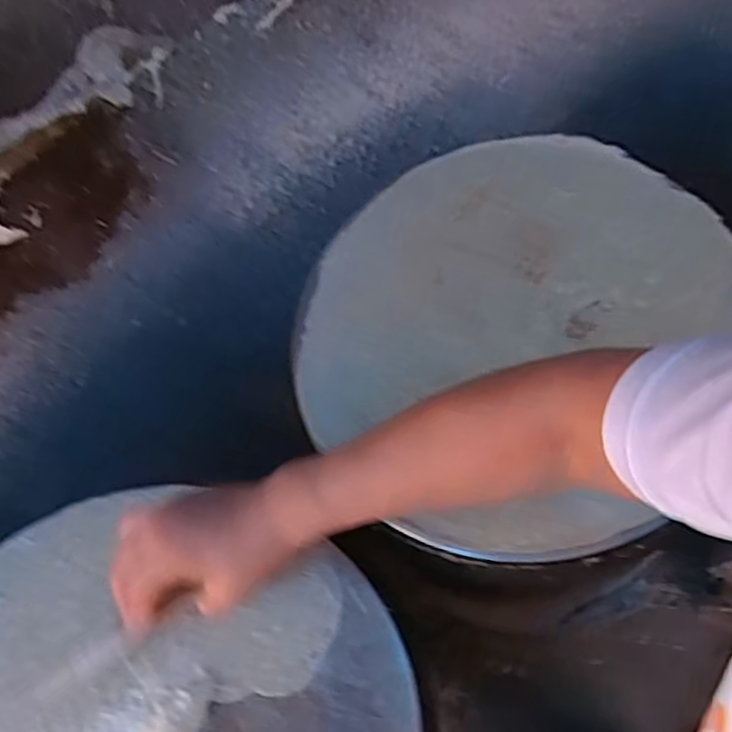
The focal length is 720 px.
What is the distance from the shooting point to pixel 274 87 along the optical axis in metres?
0.67

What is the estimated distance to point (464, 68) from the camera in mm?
774

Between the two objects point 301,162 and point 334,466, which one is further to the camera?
point 301,162

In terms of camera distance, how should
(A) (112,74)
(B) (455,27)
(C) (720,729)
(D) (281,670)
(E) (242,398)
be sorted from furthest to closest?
(E) (242,398) → (B) (455,27) → (A) (112,74) → (D) (281,670) → (C) (720,729)

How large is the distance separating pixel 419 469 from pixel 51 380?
1.329ft

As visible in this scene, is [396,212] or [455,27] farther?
[455,27]

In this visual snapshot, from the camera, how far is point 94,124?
578 mm

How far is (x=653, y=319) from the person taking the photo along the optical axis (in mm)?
563

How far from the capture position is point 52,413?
0.69 meters

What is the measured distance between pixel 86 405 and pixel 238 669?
336mm

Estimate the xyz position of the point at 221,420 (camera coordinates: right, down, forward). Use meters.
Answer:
(-0.163, 0.069, 0.858)

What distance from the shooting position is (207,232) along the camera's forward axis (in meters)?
0.72

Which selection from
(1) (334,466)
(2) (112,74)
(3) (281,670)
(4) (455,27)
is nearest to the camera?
(1) (334,466)

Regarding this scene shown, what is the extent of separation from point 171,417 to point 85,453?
101 mm

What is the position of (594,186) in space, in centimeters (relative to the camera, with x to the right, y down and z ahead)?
(19.9, -15.0, 63.4)

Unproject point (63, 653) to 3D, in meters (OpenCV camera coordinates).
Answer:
(-0.208, 0.202, 0.502)

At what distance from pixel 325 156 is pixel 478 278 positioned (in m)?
0.23

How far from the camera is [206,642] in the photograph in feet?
1.60

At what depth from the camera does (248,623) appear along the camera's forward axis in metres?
0.49

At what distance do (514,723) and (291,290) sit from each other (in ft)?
2.81

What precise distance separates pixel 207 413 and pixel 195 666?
15.45 inches

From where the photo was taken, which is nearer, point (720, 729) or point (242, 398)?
point (720, 729)

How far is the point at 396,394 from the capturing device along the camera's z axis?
1.901ft
